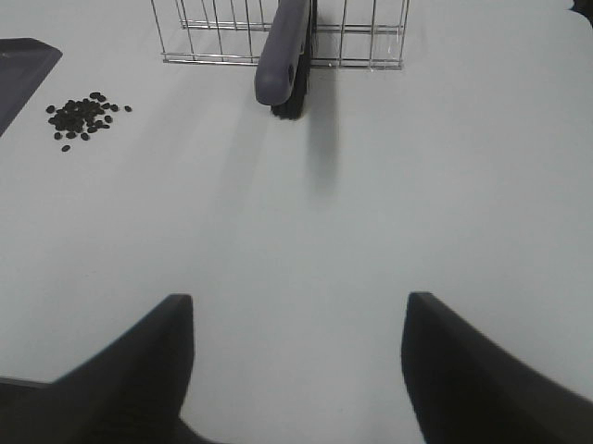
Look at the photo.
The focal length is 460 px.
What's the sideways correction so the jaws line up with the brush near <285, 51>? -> Should be 3 millimeters to the left.
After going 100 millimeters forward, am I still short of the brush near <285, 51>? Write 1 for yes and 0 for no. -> 1
